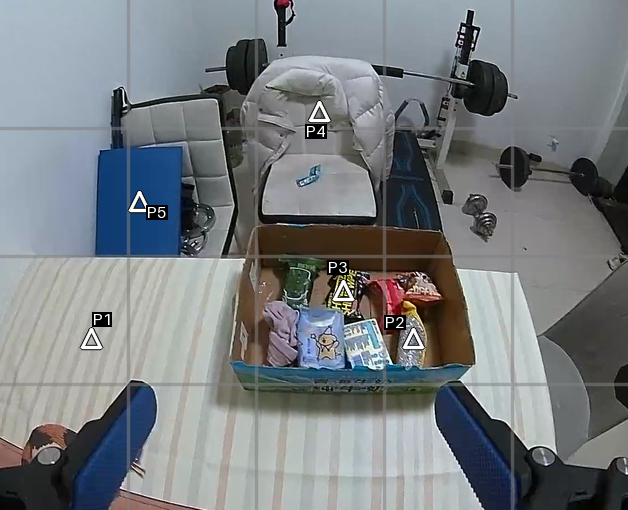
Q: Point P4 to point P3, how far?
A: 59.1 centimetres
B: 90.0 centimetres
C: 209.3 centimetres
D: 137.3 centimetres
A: B
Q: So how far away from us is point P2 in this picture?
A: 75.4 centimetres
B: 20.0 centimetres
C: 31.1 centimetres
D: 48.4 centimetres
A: D
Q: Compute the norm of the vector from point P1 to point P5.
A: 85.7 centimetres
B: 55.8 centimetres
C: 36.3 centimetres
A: B
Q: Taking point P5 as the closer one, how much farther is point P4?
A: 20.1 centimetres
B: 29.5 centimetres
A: B
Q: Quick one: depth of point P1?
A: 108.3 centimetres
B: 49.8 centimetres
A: B
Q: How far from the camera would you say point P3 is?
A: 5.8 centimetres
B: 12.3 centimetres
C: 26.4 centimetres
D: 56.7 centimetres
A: D
